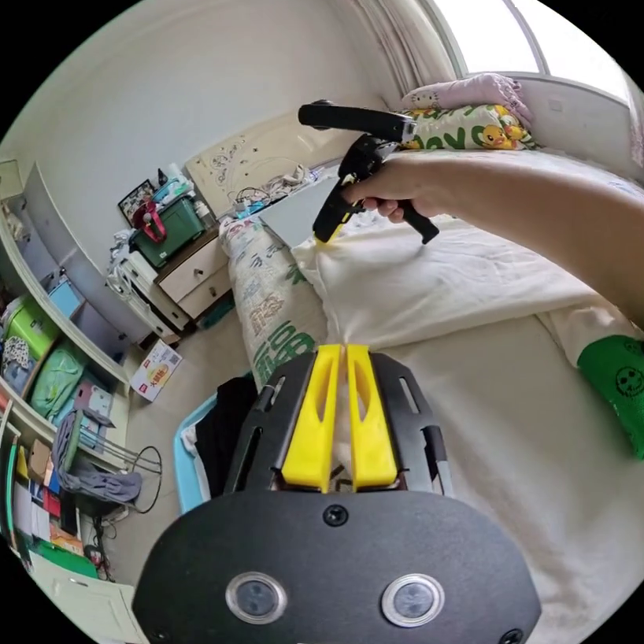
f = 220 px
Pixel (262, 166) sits 2.46 m from the camera.
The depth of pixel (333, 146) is 2.61 m.
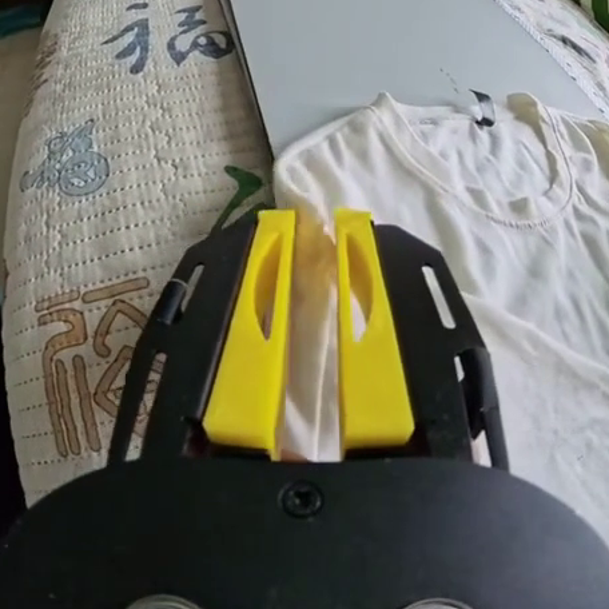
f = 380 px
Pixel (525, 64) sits 0.60 m from the camera.
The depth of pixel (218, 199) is 0.35 m.
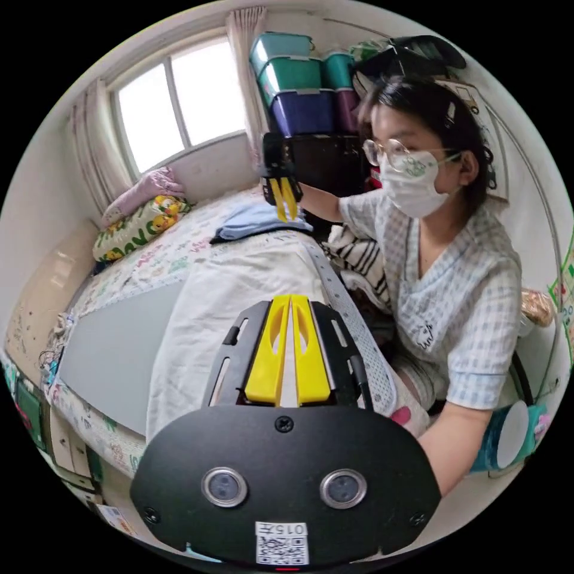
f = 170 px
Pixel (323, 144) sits 1.33 m from the camera.
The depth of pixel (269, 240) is 0.90 m.
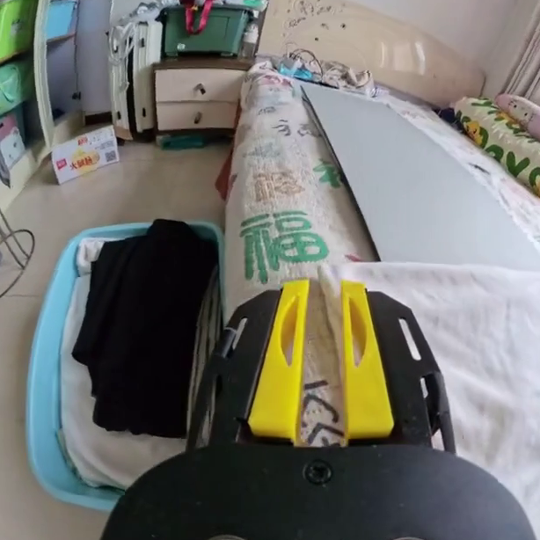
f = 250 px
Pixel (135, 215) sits 1.58 m from the camera.
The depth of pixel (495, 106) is 1.55 m.
